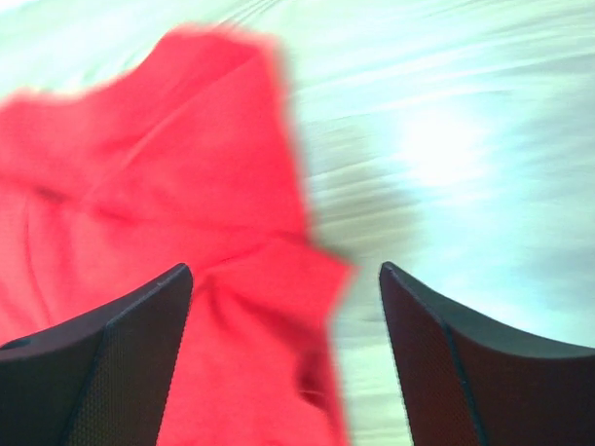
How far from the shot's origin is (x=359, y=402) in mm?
235

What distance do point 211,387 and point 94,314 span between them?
0.553 feet

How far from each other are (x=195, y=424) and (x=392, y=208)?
188 millimetres

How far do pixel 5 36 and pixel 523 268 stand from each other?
0.352 metres

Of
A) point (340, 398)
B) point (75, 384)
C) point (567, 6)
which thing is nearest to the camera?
point (75, 384)

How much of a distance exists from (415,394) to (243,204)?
0.152m

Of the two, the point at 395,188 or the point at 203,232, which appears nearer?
the point at 395,188

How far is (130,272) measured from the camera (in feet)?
0.829

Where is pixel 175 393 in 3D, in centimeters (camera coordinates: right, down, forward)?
(-8.0, 11.2, 25.0)

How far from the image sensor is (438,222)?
0.213m

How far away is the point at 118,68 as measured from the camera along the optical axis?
23.8cm

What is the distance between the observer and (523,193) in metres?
0.203

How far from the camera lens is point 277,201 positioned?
8.94 inches

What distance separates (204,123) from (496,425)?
21.0 cm

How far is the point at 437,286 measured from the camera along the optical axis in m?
0.218

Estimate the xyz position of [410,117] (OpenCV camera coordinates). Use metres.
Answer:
(0.062, -0.058, 0.209)

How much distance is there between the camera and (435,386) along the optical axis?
9.0 centimetres

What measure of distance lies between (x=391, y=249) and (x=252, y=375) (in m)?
0.116

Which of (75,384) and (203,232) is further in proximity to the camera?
(203,232)

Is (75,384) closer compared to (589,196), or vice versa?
(75,384)

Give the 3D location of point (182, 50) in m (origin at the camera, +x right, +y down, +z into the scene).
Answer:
(-0.069, -0.104, 0.227)

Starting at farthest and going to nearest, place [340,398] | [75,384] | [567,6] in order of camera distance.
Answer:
[340,398], [567,6], [75,384]

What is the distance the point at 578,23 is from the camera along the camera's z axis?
0.617ft
